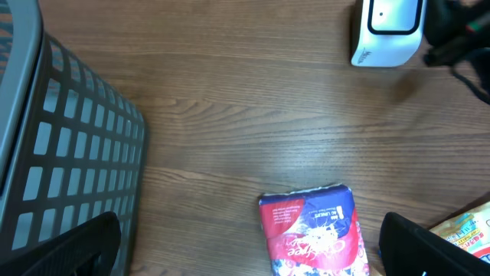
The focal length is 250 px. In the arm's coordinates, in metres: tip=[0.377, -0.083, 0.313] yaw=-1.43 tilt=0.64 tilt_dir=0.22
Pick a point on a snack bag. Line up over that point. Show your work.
Snack bag: at (310, 223)
Where the gripper would land: (256, 193)
Offset right in the picture ≈ 0.075 m
Offset up in the picture ≈ -0.038 m
Picture right, in the arm's axes = (cos(yaw), sin(yaw)) = (cos(-1.43), sin(-1.43)) = (0.140, -0.990)
Picture up, in the arm's axes = (-sin(yaw), cos(yaw)) = (0.990, 0.140)
Move = offset right · picture right + offset up · picture up = 0.075 · (0.140, -0.990) + (-0.038) · (0.990, 0.140) = (-0.027, -0.080) m
New position = tip + move = (0.377, -0.083) + (-0.027, -0.080) = (0.350, -0.163) m
Length of the move = √((-0.027)² + (-0.080)²) = 0.084 m
Lined up already (within 0.02 m)? 0.084 ≥ 0.02, so no
